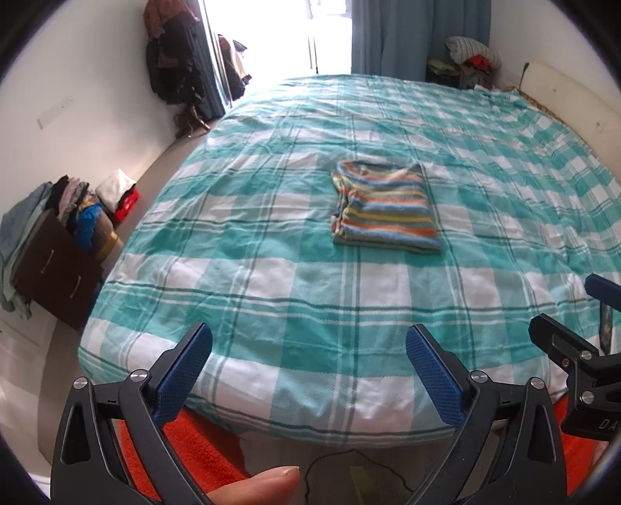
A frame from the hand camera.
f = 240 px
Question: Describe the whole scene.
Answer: A bedroom is seen through a wide-angle camera, with a large bed under a teal and white checked cover and a folded striped cloth lying on it. Black gripper arms with blue pads reach in from the bottom, and part of a person's finger shows between them. Clothes are piled on a dark brown drawer unit at the left, and a bright window with blue curtains is at the back.

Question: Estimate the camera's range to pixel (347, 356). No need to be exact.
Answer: approx. 28 cm

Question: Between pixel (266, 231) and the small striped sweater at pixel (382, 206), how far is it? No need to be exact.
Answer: approx. 23 cm

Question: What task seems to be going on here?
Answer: Someone seems to be folding or handling laundry on the bed with grippers.

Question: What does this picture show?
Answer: It shows grippers with blue pads in front of a bed in a bedroom, with a folded striped cloth on the checked cover.

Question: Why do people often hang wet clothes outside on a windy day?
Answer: Moving air carries moisture away, so the clothes dry faster.

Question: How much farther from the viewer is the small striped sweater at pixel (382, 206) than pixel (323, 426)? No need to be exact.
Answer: approx. 22 cm

